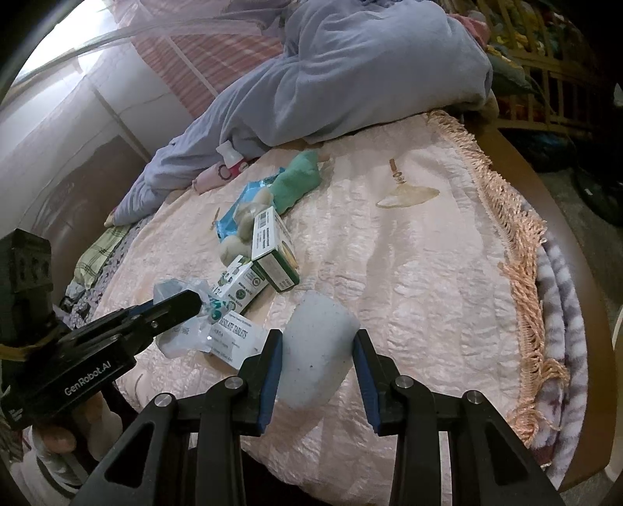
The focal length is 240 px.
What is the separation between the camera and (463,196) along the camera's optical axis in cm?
19.7

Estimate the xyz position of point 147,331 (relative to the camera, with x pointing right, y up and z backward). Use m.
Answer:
(-0.098, -0.033, -0.115)

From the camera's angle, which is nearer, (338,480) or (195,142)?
(338,480)

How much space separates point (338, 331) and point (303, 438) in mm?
106

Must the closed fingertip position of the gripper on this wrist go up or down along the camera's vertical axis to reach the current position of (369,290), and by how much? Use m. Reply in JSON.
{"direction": "up", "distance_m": 0.024}

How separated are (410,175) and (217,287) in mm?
260

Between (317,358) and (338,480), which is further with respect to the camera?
(338,480)

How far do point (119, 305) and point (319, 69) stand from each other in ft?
2.41

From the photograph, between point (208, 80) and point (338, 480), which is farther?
point (208, 80)

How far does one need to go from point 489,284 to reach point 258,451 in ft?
0.73

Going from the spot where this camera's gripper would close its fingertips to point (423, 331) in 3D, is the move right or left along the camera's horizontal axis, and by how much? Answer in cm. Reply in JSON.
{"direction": "right", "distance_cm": 7.5}

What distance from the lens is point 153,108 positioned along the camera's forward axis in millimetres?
1223

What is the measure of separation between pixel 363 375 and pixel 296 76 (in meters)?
0.42

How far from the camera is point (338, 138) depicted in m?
0.37

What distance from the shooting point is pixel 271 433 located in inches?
6.23

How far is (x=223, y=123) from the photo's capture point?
451 mm

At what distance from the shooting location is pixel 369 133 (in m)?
0.32

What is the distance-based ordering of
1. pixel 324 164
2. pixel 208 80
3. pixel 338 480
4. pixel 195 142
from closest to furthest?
pixel 338 480 → pixel 324 164 → pixel 195 142 → pixel 208 80

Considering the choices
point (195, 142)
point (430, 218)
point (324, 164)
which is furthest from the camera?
point (195, 142)

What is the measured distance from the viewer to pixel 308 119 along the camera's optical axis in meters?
0.34

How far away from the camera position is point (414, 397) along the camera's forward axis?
6.5 centimetres

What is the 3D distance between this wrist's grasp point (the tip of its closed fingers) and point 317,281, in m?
0.11

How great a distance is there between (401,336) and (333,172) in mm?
278

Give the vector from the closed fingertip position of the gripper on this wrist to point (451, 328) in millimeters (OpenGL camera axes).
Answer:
(93, 0, -14)

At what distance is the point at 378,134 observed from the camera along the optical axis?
0.31 m

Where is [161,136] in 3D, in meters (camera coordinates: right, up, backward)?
(-1.273, 1.160, -1.458)

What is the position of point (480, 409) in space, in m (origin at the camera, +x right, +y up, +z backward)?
(0.053, -0.043, -0.054)
